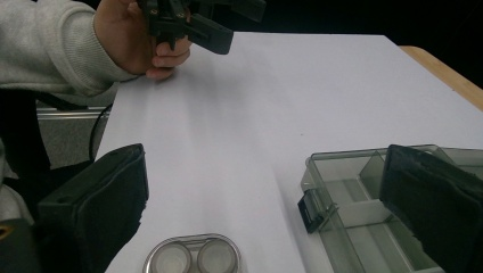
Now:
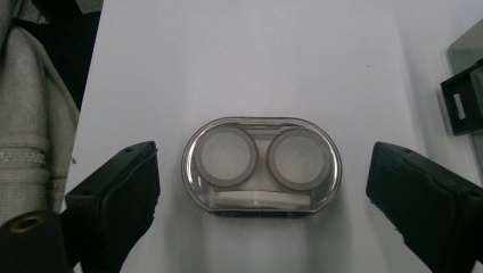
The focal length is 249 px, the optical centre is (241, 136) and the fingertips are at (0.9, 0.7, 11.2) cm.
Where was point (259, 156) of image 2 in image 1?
[192, 261]
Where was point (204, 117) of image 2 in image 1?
[158, 240]
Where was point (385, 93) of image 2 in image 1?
[270, 212]
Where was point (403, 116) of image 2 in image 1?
[281, 225]
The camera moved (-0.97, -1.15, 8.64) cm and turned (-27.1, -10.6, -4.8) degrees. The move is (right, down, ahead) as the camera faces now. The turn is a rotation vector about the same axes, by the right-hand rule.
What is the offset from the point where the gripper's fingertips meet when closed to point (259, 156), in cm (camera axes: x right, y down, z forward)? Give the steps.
Same point in image 1: (192, 261)
Lens distortion: small, but the parallax is too slight for a reliable depth
Depth ~ 10.2 cm
Right of the camera = (x - centre x) * depth / focal length = (259 - 241) * 10.2 / 249 = 0.7 cm
Down from the camera = (y - centre y) * depth / focal length = (156 - 136) * 10.2 / 249 = 0.8 cm
From the fingertips = (right, down, depth) - fingertips = (0.7, 0.8, 10.2) - (0.9, 0.7, 11.2) = (-0.2, 0.1, -1.0) cm
Between the fingers? yes
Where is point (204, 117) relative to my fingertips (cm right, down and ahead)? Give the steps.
Same point in image 1: (158, 240)
Lens distortion: small
Without the rotation = (158, 240) rotated by (27.1, 10.6, 4.8) degrees = (209, 110)
Parallax in y = 110 - 117 = -7 px, too small to triangulate
Depth ~ 12.4 cm
Right of the camera = (x - centre x) * depth / focal length = (204 - 241) * 12.4 / 249 = -1.8 cm
Down from the camera = (y - centre y) * depth / focal length = (117 - 136) * 12.4 / 249 = -0.9 cm
From the fingertips = (right, down, depth) - fingertips = (-1.8, -0.9, 12.4) - (0.9, 0.7, 11.2) = (-2.7, -1.6, 1.2) cm
Between the fingers? no
